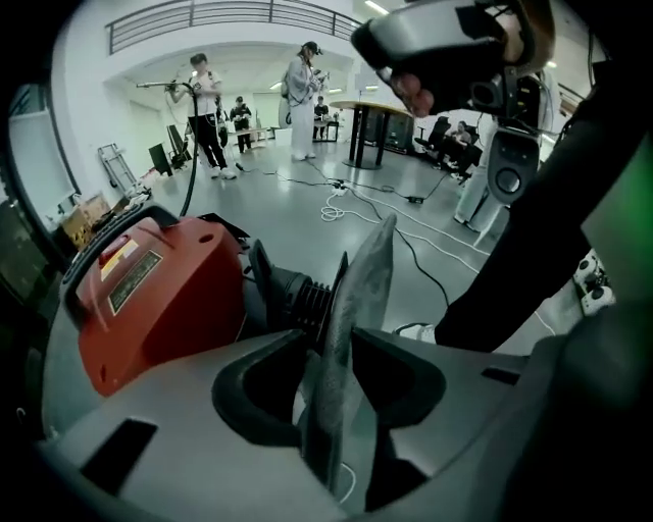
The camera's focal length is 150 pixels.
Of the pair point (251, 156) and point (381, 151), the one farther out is point (251, 156).
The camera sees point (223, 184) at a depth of 1.44 metres.
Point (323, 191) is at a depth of 1.23 metres.
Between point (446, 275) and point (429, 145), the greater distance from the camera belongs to point (429, 145).
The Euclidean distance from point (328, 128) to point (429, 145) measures 2.92 metres.
